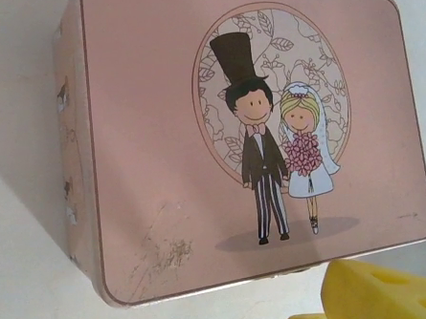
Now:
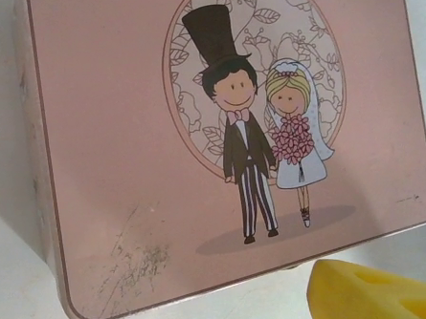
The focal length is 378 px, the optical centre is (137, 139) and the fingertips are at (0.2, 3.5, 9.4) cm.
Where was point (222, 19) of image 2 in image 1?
[244, 45]
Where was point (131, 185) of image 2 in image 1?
[162, 183]
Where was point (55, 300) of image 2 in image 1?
[79, 294]
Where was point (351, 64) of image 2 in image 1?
[356, 90]
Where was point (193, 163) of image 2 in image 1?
[216, 168]
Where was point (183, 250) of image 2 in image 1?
[205, 245]
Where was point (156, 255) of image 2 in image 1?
[181, 248]
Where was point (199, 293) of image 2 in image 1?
[218, 286]
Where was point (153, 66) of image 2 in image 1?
[184, 81]
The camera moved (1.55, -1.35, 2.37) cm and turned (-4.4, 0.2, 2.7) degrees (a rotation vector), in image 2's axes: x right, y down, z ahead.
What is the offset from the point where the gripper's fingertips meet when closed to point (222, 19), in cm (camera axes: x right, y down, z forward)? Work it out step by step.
Same point in image 1: (244, 45)
Lens distortion: small
Corrected for the turn = (244, 45) rotated by (4.4, -0.2, -2.7) degrees = (240, 9)
Shift in x = 240 - 222 = 18 px
Pixels from centre = 240 - 137 = 103 px
Depth = (focal length · move right - pixels from centre · move ahead) / shift = (378 · 1.55 - 103 · 2.37) / 18 = (585.9 - 244.11) / 18 = 341.79 / 18 = 19.0 cm
Right of the camera = (x - centre x) · depth / focal length = (222 - 137) · 19.0 / 378 = 4.3 cm
Down from the camera = (y - centre y) · depth / focal length = (19 - 139) · 19.0 / 378 = -6.0 cm
Offset = (right, down, depth) - fingertips = (4.3, -6.0, 19.0) - (0.2, 3.5, 9.4) = (4.1, -9.5, 9.6) cm
Would the fingertips close on that exact spot? no
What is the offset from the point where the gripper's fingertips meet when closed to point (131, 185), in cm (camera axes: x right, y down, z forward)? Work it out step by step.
Same point in image 1: (162, 183)
Lens distortion: small
Corrected for the turn = (162, 183) rotated by (4.4, -0.2, -2.7) degrees = (162, 153)
Shift in y = 153 - 185 = -32 px
Pixels from centre = 153 - 139 = 14 px
Depth = (focal length · move down - pixels from centre · move ahead) / shift = (378 · (-1.35) - 14 · 2.37) / (-32) = (-510.3 - 33.18) / (-32) = -543.48 / (-32) = 17.0 cm
Right of the camera = (x - centre x) · depth / focal length = (131 - 137) · 17.0 / 378 = -0.3 cm
Down from the camera = (y - centre y) · depth / focal length = (185 - 139) · 17.0 / 378 = 2.1 cm
Offset = (right, down, depth) - fingertips = (-0.3, 2.1, 17.0) - (0.2, 3.5, 9.4) = (-0.5, -1.4, 7.6) cm
Would the fingertips close on that exact spot? no
